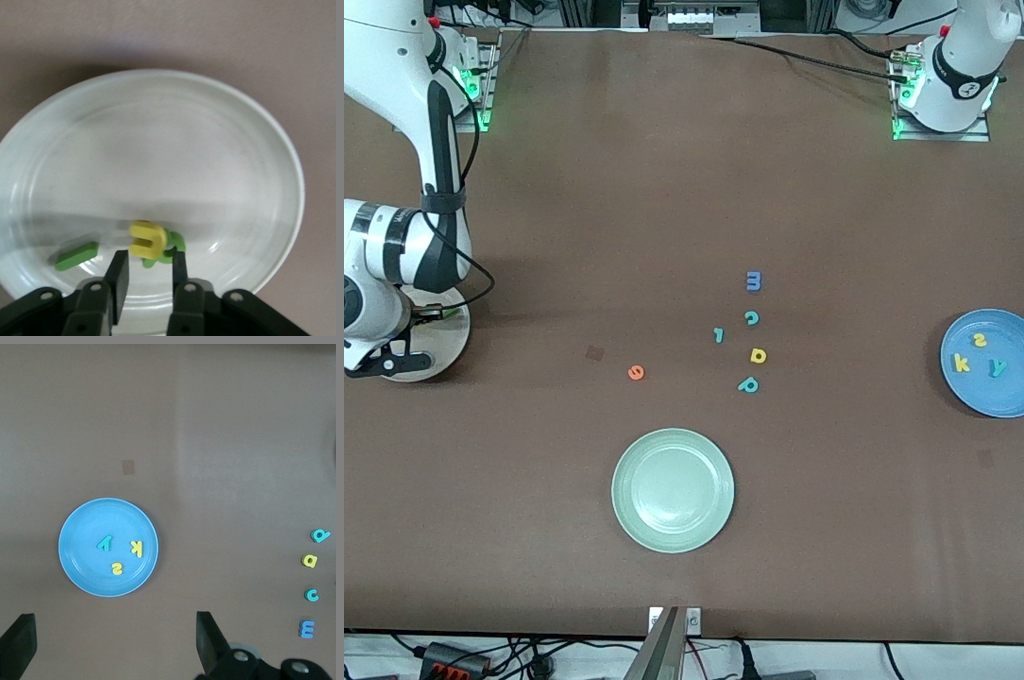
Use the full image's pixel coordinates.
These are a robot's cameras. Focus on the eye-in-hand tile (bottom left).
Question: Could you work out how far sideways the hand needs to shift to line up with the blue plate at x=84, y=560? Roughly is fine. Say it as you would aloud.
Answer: Nine centimetres to the left.

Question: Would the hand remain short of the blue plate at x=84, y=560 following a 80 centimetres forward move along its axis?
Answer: No.

